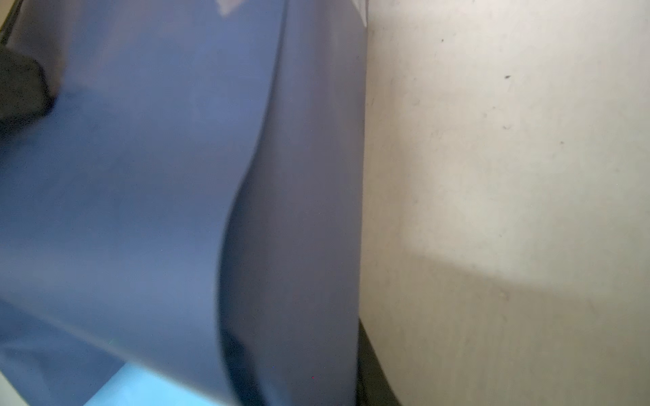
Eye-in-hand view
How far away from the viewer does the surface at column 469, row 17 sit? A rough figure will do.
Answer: The estimated depth of the surface at column 469, row 17 from the camera is 4 inches.
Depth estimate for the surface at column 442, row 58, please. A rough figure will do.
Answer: From the viewpoint of this photo, the surface at column 442, row 58 is 4 inches away.
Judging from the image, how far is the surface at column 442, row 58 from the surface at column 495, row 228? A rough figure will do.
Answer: The estimated distance from the surface at column 495, row 228 to the surface at column 442, row 58 is 3 inches.
